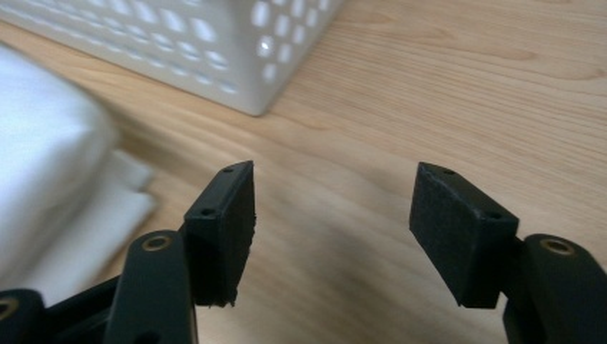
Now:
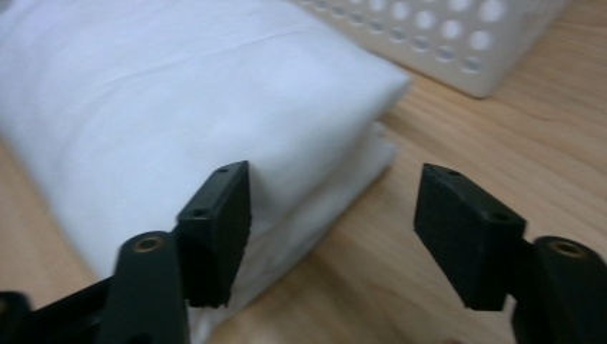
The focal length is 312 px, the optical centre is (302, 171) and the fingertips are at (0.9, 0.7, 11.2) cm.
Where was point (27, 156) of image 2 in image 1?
out of view
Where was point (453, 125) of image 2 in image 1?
[228, 152]
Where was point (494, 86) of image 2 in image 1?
[270, 100]
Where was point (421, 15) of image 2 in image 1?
[157, 37]
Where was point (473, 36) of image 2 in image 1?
[208, 57]
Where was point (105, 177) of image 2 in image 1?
out of view
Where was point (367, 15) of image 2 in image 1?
[116, 39]
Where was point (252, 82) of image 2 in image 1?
out of view
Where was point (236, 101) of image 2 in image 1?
out of view
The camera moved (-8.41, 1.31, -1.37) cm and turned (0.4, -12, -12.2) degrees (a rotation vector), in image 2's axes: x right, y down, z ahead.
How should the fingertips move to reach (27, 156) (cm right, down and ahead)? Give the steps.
In image 1: out of view, so can't triangulate
Estimated depth ~ 16.3 cm
Right of the camera = (x - centre x) * depth / focal length = (27 - 302) * 16.3 / 312 = -14.4 cm
Down from the camera = (y - centre y) * depth / focal length = (156 - 171) * 16.3 / 312 = -0.8 cm
Offset = (right, down, depth) - fingertips = (-14.4, -0.8, 16.3) - (0.9, 0.7, 11.2) = (-15.3, -1.5, 5.1) cm
If I closed now, would that point be between the fingertips? no
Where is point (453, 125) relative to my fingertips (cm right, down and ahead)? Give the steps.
In image 1: (228, 152)
Lens distortion: small
Corrected for the turn = (228, 152) rotated by (-0.4, 12, 12.2) degrees = (299, 147)
Disparity in x = 299 - 453 = -154 px
Pixels from centre = 299 - 302 = -3 px
Depth = (focal length * move right - pixels from centre * move ahead) / disparity = (312 * (-8.41) - (-3) * (-1.37)) / (-154) = (-2623.92 - 4.11) / (-154) = -2628.03 / (-154) = 17.1 cm
Right of the camera = (x - centre x) * depth / focal length = (453 - 302) * 17.1 / 312 = 8.3 cm
Down from the camera = (y - centre y) * depth / focal length = (125 - 171) * 17.1 / 312 = -2.5 cm
Offset = (right, down, depth) - fingertips = (8.3, -2.5, 17.1) - (0.9, 0.7, 11.2) = (7.4, -3.2, 5.9) cm
If I closed now, would that point be between the fingertips? no
